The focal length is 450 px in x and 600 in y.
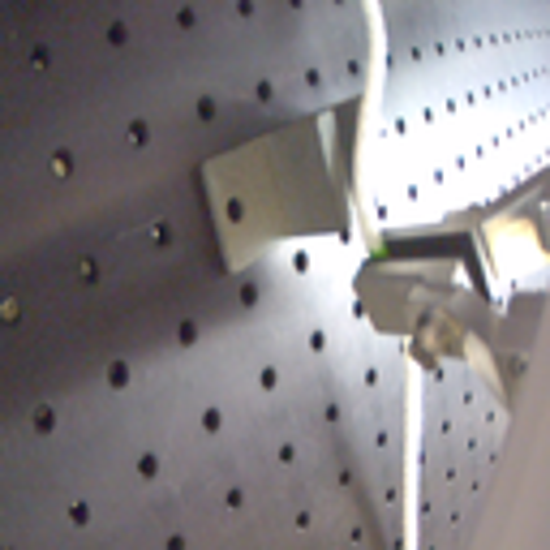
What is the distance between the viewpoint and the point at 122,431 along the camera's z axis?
12.7cm

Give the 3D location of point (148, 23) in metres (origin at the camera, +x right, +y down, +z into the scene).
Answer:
(-0.041, -0.060, 0.129)

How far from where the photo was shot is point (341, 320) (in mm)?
179

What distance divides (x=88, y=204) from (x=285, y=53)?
0.275ft

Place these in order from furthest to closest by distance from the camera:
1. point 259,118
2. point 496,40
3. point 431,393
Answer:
point 496,40, point 431,393, point 259,118

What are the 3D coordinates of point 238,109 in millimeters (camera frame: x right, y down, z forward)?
(-14, -43, 149)

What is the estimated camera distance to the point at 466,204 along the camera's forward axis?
0.237 m

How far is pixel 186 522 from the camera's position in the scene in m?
0.140

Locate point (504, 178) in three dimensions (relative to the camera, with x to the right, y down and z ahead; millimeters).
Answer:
(147, -49, 268)

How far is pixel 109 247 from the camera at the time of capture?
0.408 feet

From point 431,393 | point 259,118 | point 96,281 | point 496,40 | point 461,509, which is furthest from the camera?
point 496,40

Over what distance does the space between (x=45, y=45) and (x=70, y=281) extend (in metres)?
0.052

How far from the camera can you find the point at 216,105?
14.4 centimetres

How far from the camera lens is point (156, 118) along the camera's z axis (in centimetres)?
13.2

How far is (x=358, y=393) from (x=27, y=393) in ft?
0.421

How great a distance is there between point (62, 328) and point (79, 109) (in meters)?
0.047

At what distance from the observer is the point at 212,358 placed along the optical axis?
5.73 inches

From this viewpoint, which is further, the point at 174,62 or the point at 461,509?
the point at 461,509

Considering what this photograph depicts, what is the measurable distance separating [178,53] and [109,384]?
3.15 inches

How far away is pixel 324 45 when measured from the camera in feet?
0.564

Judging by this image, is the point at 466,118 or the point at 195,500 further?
the point at 466,118

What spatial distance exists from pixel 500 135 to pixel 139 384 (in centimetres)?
24.8

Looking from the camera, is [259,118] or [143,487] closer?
[143,487]
